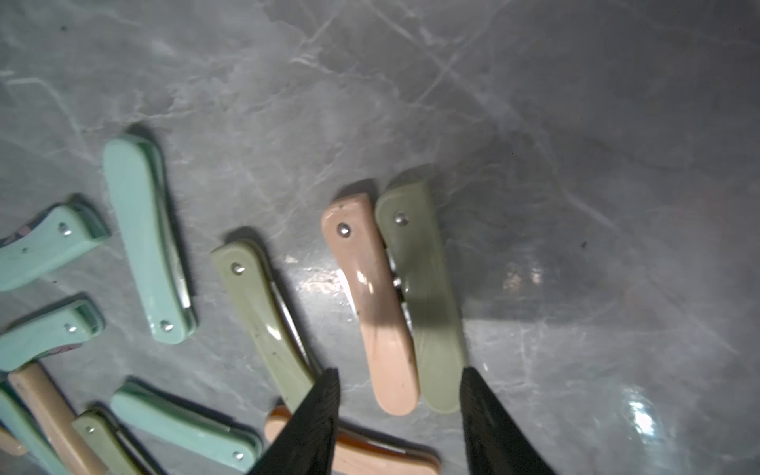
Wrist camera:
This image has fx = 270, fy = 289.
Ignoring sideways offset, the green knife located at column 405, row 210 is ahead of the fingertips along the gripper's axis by 1.2 in.
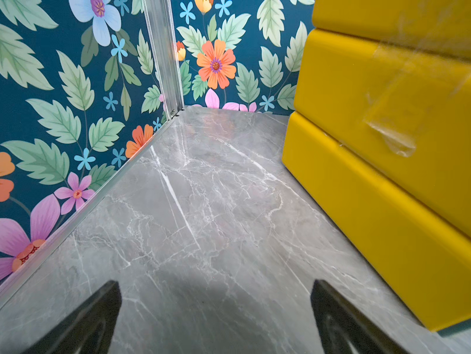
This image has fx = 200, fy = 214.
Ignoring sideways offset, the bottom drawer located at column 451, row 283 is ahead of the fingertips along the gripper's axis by 0.8 in.
